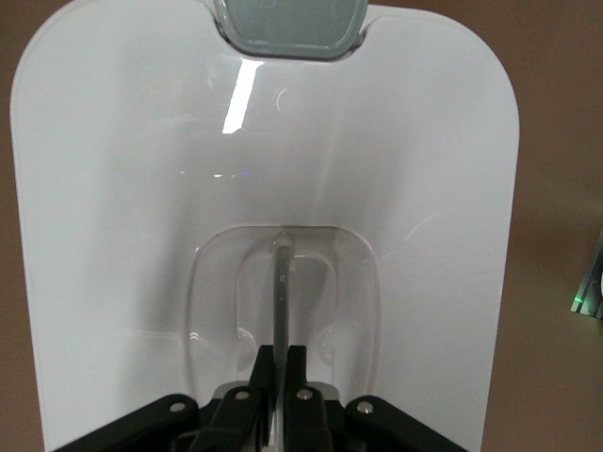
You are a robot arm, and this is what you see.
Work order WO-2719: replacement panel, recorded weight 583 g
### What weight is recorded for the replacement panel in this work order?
The recorded weight is 583 g.

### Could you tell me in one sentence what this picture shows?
A black gripper is positioned over a glossy white object with rounded corners, which has a clear, raised plastic piece near its middle and a grey tab at the top edge.

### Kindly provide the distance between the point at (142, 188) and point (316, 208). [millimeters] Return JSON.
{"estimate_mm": 92}

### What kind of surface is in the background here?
A plain brown surface

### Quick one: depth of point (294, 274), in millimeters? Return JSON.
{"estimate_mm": 206}

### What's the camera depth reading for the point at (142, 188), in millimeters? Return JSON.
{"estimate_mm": 189}

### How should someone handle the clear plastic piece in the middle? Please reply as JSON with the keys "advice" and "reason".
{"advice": "Grip it gently and avoid scraping it", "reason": "Clear plastic can scratch or crack"}

